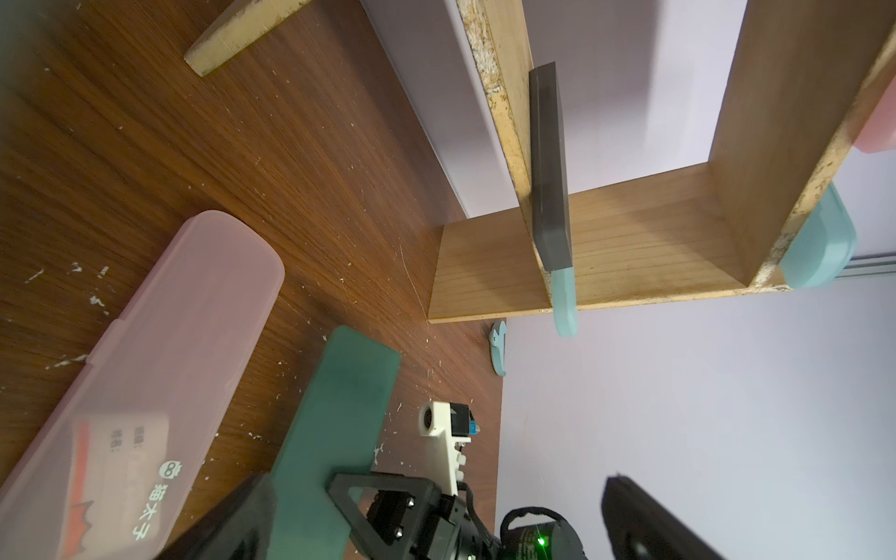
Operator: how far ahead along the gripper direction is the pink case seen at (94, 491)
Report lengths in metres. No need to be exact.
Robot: 0.04 m
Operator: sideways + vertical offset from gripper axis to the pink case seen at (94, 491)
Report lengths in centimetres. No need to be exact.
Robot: left by 18 cm, down by 7 cm
